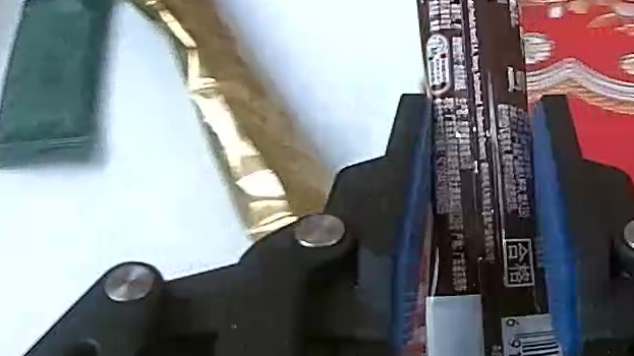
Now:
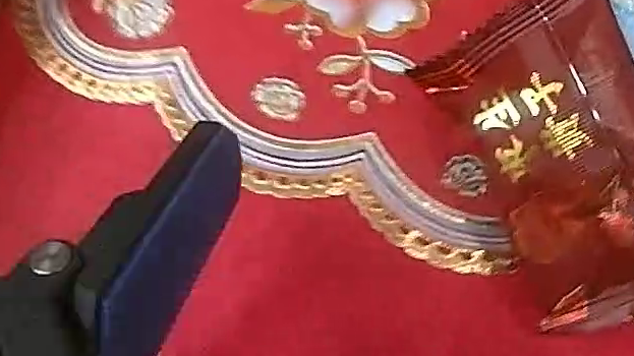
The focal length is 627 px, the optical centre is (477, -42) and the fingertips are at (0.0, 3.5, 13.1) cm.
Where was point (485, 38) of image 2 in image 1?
out of view
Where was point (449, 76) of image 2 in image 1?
out of view
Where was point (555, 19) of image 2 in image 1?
out of view
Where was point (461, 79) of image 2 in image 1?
out of view
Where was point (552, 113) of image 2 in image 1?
out of view
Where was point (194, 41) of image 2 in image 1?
[574, 52]
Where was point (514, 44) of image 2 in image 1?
out of view
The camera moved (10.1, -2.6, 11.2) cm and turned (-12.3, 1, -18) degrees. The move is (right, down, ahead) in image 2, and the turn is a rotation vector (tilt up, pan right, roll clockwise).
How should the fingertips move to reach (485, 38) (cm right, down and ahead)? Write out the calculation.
In image 1: out of view, so can't triangulate
Depth ≈ 14.7 cm
Right of the camera = (x - centre x) × depth / focal length = (485 - 477) × 14.7 / 627 = 0.2 cm
Down from the camera = (y - centre y) × depth / focal length = (38 - (-42)) × 14.7 / 627 = 1.9 cm
Offset = (right, down, depth) - fingertips = (0.2, 1.9, 14.7) - (0.0, 3.5, 13.1) = (0.2, -1.6, 1.6) cm
Is that point where the fingertips would close? no
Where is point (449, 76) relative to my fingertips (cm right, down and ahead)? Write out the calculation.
In image 1: out of view, so can't triangulate
Depth ≈ 14.6 cm
Right of the camera = (x - centre x) × depth / focal length = (449 - 477) × 14.6 / 627 = -0.7 cm
Down from the camera = (y - centre y) × depth / focal length = (76 - (-42)) × 14.6 / 627 = 2.7 cm
Offset = (right, down, depth) - fingertips = (-0.7, 2.7, 14.6) - (0.0, 3.5, 13.1) = (-0.7, -0.8, 1.5) cm
Is that point where the fingertips would close? no
